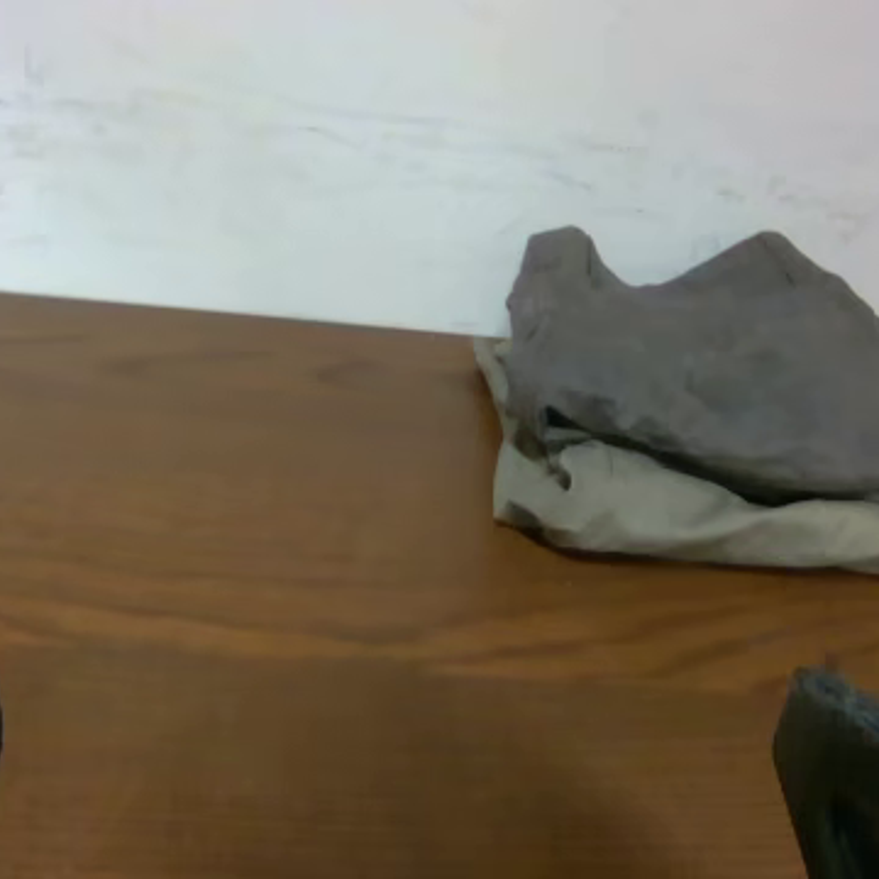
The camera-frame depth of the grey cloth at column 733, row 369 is forty-five centimetres.
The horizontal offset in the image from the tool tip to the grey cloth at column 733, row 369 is nineteen centimetres right.
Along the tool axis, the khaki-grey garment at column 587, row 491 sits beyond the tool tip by twenty-five centimetres.
